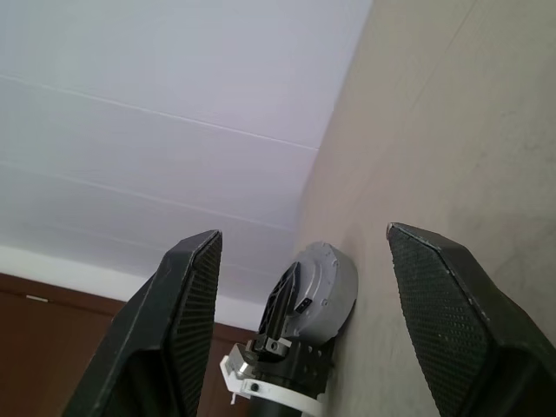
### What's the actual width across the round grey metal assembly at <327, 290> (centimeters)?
About 4.3cm

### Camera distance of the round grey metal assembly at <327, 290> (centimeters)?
About 24.4cm

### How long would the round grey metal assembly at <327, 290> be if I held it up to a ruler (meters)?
About 0.073m

